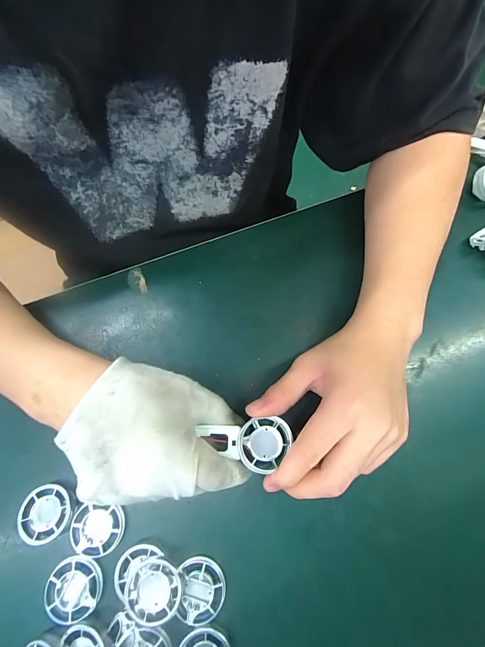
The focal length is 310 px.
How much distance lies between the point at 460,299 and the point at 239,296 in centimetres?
23.0

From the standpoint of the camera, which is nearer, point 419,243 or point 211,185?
point 419,243

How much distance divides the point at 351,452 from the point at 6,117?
1.088ft

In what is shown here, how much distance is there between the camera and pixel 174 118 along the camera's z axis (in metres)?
0.272

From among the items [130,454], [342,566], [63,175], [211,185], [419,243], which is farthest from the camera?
[211,185]

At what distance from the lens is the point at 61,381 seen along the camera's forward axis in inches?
7.88

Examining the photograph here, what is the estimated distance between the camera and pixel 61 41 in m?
0.189

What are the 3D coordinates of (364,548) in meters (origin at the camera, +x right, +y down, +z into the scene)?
(0.094, 0.173, 0.238)

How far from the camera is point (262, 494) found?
0.257 metres

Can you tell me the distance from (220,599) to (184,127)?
38.3 centimetres

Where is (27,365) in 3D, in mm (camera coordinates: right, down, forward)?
(-144, 28, 208)

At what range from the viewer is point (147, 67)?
0.221 metres

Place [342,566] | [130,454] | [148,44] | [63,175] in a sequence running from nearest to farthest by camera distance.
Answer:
[130,454] < [148,44] < [342,566] < [63,175]

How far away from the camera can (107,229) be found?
35.4cm

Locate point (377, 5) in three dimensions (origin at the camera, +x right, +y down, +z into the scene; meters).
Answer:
(0.089, -0.210, 0.204)

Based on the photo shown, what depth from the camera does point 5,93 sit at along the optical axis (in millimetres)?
209

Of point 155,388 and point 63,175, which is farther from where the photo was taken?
point 63,175

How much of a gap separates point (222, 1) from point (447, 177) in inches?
8.79

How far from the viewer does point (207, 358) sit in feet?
0.932

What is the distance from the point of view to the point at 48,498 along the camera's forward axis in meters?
0.243

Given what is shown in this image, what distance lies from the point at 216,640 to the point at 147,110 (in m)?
0.404

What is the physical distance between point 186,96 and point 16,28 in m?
0.114

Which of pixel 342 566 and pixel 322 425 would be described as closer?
pixel 322 425
